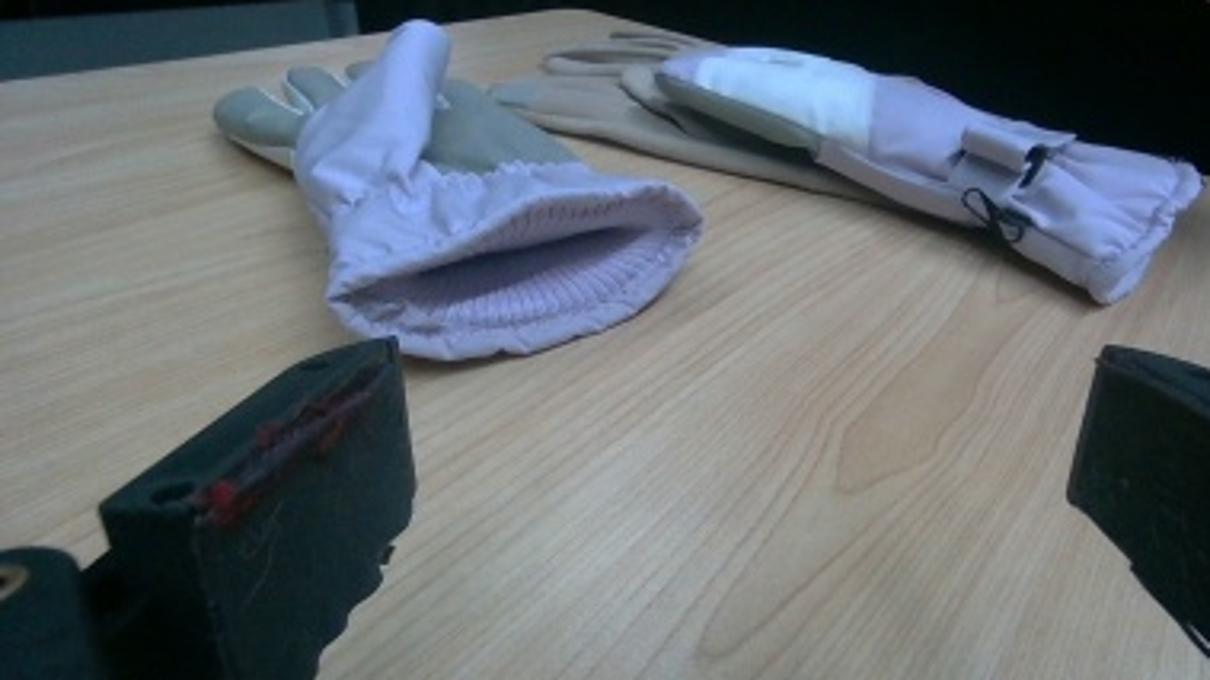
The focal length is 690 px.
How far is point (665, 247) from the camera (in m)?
0.237
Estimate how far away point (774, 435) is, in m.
0.190
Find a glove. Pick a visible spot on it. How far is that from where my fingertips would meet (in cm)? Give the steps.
Where the fingertips would meet: pixel (739, 385), depth ≈ 11.2 cm
Glove: pixel (1077, 202), depth ≈ 26.4 cm
Forward = object depth − fingertip depth = 26.4 − 11.2 = 15.2 cm
Right of the fingertips ≈ 14.4 cm
Down from the fingertips ≈ -6.1 cm
Total distance = √(forward² + right² + down²) = √(15.2² + 14.4² + (-6.1)²) = 21.8 cm
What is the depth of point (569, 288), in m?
0.219
